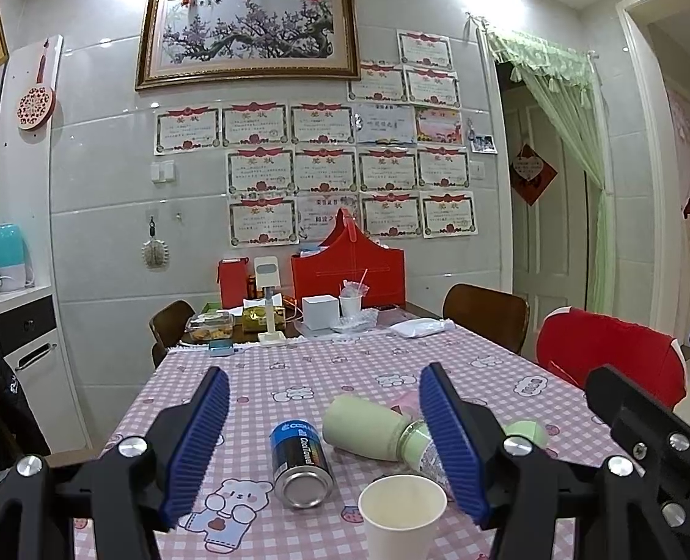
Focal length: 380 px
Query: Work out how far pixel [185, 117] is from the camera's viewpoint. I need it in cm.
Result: 135.1 cm
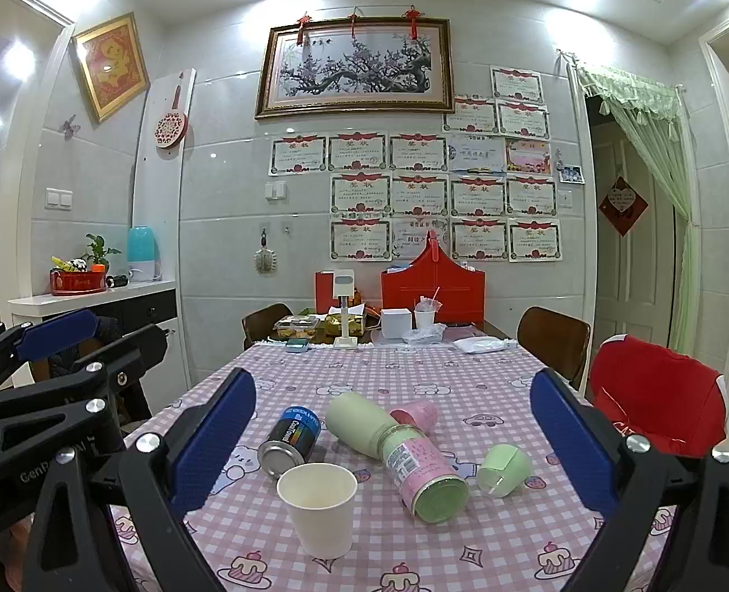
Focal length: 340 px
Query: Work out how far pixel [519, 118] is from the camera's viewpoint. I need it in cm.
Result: 140.0 cm
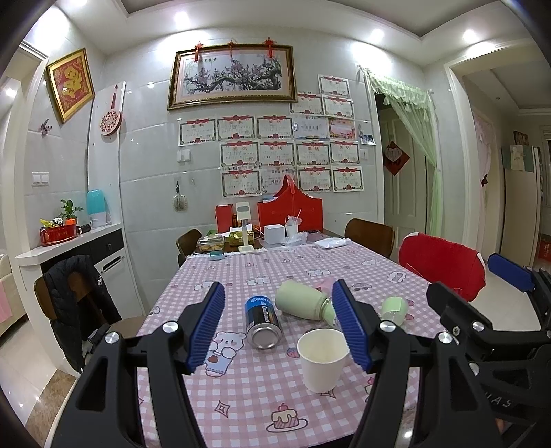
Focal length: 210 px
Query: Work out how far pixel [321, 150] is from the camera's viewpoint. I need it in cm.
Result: 150.9 cm
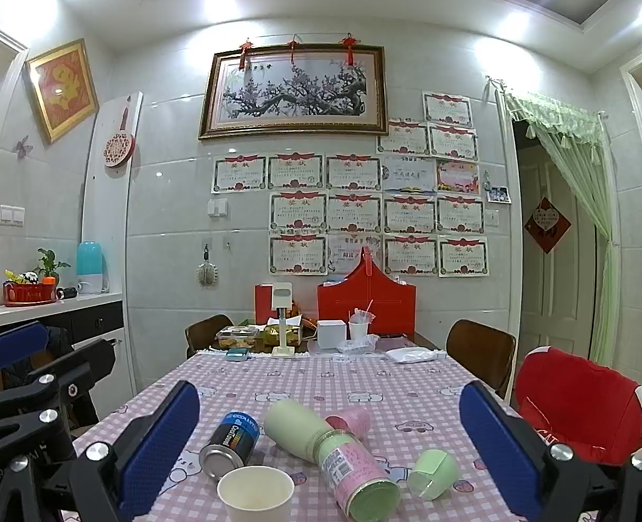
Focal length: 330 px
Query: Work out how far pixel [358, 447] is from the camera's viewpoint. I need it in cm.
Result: 36.3 cm
